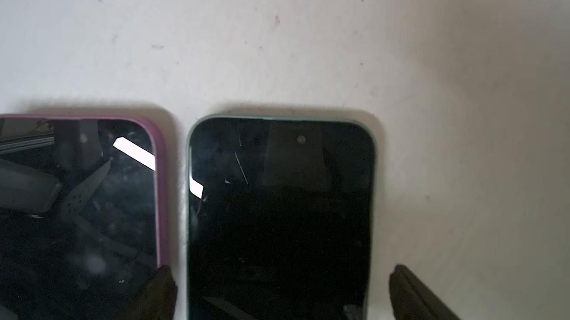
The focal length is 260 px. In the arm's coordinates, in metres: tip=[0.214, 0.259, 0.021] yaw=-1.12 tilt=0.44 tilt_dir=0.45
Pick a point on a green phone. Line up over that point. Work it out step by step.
Green phone: pixel (280, 227)
Spot straight below the gripper: (280, 268)
Offset right in the image ≈ 0.000 m
Offset up in the image ≈ 0.016 m
Image right, in the arm's axes = (cos(yaw), sin(yaw)) = (cos(-1.12), sin(-1.12)) = (0.436, -0.900)
Image up, in the arm's axes = (-sin(yaw), cos(yaw)) = (0.900, 0.436)
Move = offset right × image right + offset up × image up = 0.000 × (0.436, -0.900) + 0.016 × (0.900, 0.436) = (0.014, 0.007) m
New position = tip + move = (0.214, 0.259) + (0.014, 0.007) = (0.228, 0.266) m
Distance to move = √(0.014² + 0.007²) = 0.016 m
Already lined up (within 0.02 m)? 0.016 < 0.02, so yes
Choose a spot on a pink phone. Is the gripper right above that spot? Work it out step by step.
Pink phone: pixel (69, 227)
Spot straight below the gripper: (280, 268)
Offset right in the image ≈ -0.084 m
Offset up in the image ≈ 0.015 m
Image right, in the arm's axes = (cos(yaw), sin(yaw)) = (cos(-1.12), sin(-1.12)) = (0.436, -0.900)
Image up, in the arm's axes = (-sin(yaw), cos(yaw)) = (0.900, 0.436)
Move = offset right × image right + offset up × image up = -0.084 × (0.436, -0.900) + 0.015 × (0.900, 0.436) = (-0.023, 0.082) m
New position = tip + move = (0.214, 0.259) + (-0.023, 0.082) = (0.191, 0.341) m
Distance to move = √((-0.023)² + 0.082²) = 0.085 m
Lined up (within 0.02 m)? 0.085 ≥ 0.02, so no
